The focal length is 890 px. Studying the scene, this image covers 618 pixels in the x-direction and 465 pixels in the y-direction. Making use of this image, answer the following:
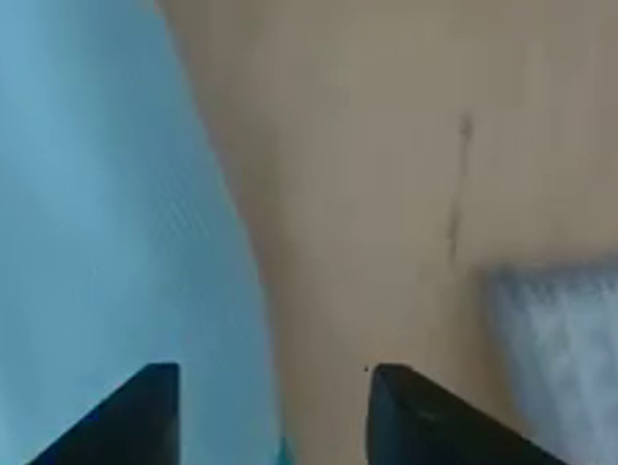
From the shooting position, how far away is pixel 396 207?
15.5 centimetres

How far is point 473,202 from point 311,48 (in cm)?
3.9

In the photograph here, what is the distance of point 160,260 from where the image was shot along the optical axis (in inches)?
5.34

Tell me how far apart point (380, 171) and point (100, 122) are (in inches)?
1.92

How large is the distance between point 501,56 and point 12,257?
0.286ft

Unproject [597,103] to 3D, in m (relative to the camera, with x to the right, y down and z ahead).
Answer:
(0.046, -0.021, 0.151)

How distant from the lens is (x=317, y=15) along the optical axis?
15.9cm

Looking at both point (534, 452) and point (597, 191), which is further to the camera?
point (597, 191)

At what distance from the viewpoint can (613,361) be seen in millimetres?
144

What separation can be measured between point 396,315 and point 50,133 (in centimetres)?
6.5

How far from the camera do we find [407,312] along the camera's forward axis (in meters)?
0.15

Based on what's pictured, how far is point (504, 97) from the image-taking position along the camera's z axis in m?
0.15

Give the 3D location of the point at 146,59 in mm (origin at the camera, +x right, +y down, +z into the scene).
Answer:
(-26, -28, 141)

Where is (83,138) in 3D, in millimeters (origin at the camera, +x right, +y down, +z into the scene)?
(-35, -15, 136)

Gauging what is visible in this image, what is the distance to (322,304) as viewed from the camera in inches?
6.13

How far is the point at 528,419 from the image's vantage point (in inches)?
5.71

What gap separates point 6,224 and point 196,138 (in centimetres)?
3.3

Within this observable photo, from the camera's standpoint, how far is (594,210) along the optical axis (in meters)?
0.15

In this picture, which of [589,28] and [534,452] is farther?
[589,28]

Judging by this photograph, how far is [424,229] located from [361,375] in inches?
1.06
